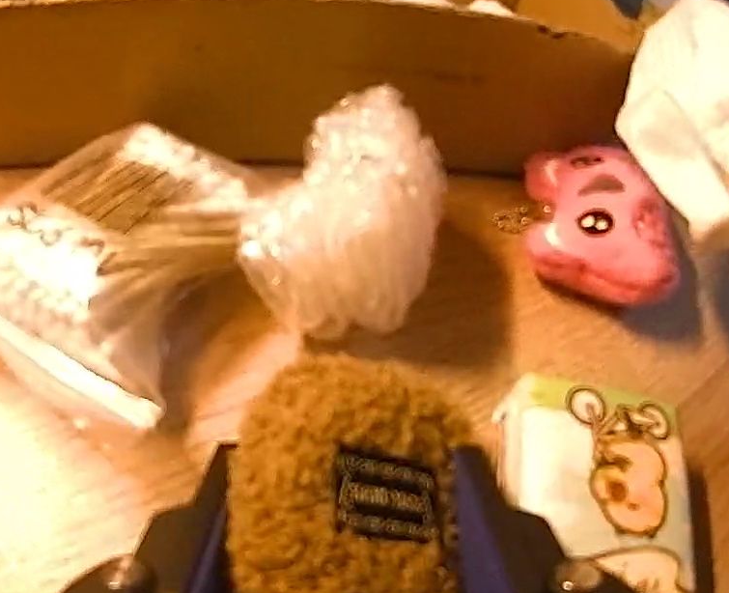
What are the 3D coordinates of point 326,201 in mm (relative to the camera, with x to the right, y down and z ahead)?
(-9, -22, 138)

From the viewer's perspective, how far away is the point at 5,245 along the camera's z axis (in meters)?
0.12

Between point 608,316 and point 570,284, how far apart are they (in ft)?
0.06

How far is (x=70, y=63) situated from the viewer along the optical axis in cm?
15.5

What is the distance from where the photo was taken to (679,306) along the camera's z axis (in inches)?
7.87

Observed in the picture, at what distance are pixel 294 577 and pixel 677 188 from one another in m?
0.12

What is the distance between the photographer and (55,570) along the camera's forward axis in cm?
10.4

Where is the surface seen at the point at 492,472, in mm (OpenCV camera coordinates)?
(24, 33, 106)

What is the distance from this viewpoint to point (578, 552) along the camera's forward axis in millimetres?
105

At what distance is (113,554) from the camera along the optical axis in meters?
0.11

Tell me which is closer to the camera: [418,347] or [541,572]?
[541,572]

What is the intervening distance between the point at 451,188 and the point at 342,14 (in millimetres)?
83

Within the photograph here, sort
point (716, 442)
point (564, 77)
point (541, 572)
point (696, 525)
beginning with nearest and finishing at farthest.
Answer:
1. point (541, 572)
2. point (696, 525)
3. point (716, 442)
4. point (564, 77)

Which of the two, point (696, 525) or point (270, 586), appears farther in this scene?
point (696, 525)

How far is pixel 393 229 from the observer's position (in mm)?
139

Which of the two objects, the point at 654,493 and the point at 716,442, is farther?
the point at 716,442

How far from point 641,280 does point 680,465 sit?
0.214 ft

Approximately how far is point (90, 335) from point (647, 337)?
0.557 feet

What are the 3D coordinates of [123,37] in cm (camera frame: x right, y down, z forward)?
(-7.0, -7.6, 15.1)

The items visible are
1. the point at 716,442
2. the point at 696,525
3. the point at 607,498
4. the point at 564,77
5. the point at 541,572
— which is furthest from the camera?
the point at 564,77

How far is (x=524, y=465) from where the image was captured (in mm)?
121

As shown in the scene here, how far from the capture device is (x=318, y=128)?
0.520ft

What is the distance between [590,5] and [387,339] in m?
0.18
